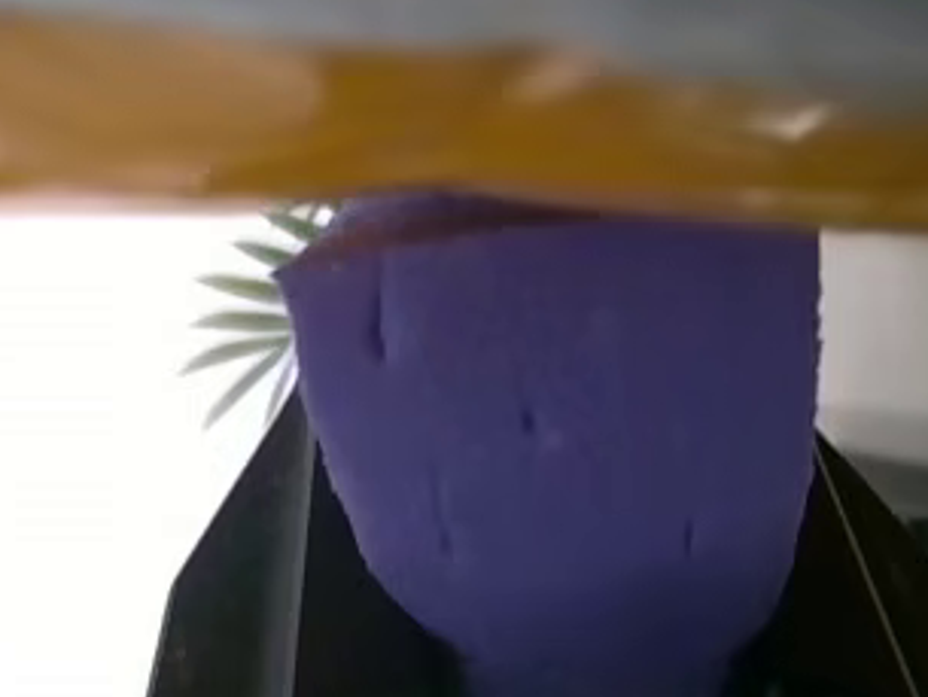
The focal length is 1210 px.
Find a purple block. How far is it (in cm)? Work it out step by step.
Location: (564, 403)
Edges: (348, 512), (801, 512)
Span in pixels = 801 - 348 = 453 px
Actual span ≈ 2.3 cm
Distance from the camera = focal length × actual span / span in pixels = 1210 × 2.3 / 453 = 6.1 cm
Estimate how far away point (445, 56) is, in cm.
6.4
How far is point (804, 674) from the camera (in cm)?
6.2
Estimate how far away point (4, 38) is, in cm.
6.0
